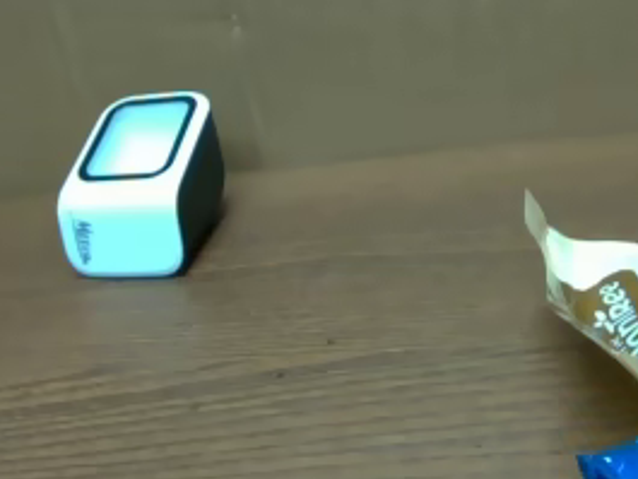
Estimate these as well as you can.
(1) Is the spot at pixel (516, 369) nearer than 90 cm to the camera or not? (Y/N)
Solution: Y
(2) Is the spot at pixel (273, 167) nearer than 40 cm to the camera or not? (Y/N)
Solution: N
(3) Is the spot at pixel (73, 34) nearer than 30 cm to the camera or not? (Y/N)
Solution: N
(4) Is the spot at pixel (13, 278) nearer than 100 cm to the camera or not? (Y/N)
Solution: Y
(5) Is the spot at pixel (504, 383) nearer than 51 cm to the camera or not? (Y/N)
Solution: Y
